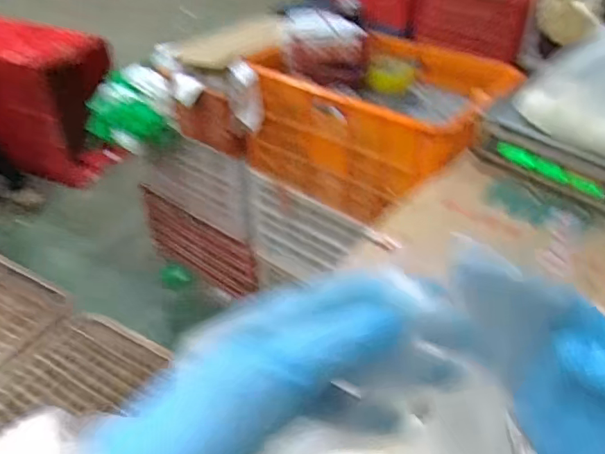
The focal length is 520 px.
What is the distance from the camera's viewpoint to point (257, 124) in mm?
1300

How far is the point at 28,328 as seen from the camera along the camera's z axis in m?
1.032

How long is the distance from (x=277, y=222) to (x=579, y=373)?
132.6cm

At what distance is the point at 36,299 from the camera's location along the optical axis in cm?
108.1

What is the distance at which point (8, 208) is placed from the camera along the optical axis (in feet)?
7.227

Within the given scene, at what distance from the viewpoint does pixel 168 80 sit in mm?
1430

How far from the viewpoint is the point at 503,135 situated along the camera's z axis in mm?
1015

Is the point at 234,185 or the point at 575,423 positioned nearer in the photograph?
the point at 575,423

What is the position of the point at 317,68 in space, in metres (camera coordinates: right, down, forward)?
(0.037, -0.395, 1.286)

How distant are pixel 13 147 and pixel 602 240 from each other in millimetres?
2123

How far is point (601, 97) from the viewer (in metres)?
0.889

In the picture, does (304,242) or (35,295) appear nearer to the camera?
(35,295)

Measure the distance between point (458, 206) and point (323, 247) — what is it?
545 mm

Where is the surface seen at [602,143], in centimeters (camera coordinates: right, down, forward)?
(52.6, -14.6, 89.8)

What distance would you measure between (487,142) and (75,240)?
1906 mm

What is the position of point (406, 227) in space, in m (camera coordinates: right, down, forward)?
(0.209, 0.001, 1.039)

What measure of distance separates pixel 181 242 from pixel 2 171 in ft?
2.767

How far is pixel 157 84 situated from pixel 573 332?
150.6 cm

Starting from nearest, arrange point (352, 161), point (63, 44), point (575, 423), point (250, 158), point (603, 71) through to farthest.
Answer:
point (575, 423) < point (603, 71) < point (352, 161) < point (250, 158) < point (63, 44)

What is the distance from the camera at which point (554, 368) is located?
255 mm

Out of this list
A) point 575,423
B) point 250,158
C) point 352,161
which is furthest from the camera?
point 250,158

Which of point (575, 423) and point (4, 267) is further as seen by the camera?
point (4, 267)

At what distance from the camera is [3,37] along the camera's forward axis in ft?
6.260
